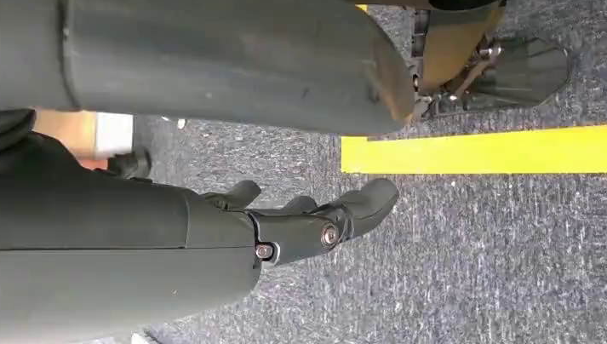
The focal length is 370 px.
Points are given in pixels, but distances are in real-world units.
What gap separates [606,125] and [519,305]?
270 millimetres

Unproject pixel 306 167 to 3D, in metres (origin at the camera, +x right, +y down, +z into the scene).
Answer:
(0.005, -0.011, 0.814)

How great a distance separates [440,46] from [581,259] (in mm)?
367

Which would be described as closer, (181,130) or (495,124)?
(495,124)

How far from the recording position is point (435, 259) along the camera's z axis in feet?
2.033

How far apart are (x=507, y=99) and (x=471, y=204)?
16.8 centimetres

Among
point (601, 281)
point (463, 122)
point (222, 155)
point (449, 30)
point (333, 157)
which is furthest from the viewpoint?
point (222, 155)

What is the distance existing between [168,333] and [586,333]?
3.528 ft

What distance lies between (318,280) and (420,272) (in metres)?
0.226

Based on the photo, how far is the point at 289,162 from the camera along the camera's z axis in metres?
0.848

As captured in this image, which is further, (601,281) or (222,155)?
(222,155)

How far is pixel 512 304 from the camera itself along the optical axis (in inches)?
21.37

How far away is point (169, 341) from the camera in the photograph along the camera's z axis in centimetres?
115.1

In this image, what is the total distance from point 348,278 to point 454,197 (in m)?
0.262

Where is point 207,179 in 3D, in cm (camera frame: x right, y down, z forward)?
(-27.9, 2.0, 105.9)

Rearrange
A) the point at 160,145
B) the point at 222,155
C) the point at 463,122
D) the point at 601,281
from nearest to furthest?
the point at 601,281 < the point at 463,122 < the point at 222,155 < the point at 160,145

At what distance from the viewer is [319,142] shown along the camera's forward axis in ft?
2.594

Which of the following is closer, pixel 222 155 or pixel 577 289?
pixel 577 289

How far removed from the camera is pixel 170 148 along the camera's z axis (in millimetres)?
1205

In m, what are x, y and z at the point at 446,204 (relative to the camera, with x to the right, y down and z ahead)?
(0.234, 0.053, 0.609)

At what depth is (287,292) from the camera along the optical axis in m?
0.834

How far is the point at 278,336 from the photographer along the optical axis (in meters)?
0.844

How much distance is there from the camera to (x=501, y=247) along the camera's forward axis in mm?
554
